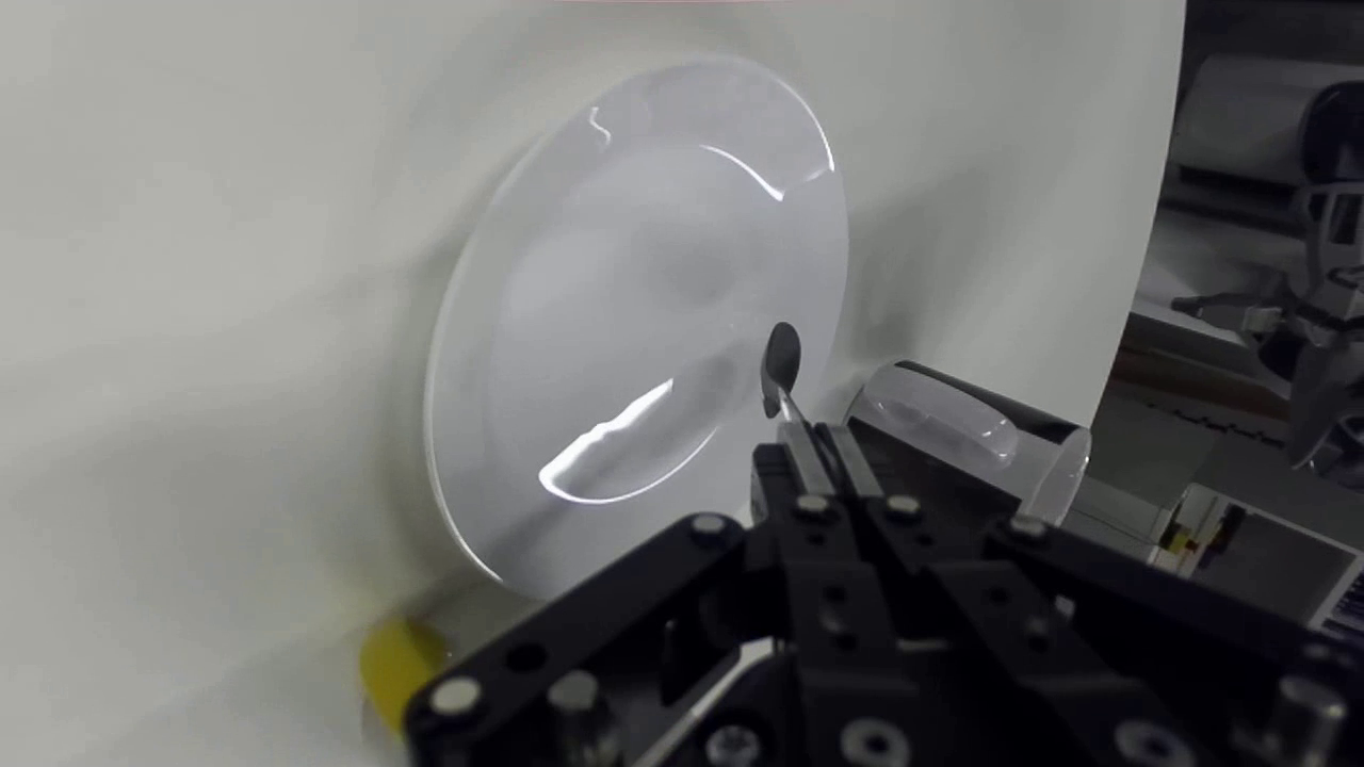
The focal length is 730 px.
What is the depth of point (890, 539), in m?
0.117
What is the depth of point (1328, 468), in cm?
118.0
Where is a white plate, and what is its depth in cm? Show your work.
Location: (661, 238)
Edge pixels: (485, 569), (781, 81)
Size in the image = sqrt((781 - 485)**2 + (569 - 81)**2) = 571 px
Real size ~ 18.1 cm
Distance = focal length * real size / size in the image = 730 * 18.1 / 571 = 23.1 cm
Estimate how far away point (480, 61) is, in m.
0.182
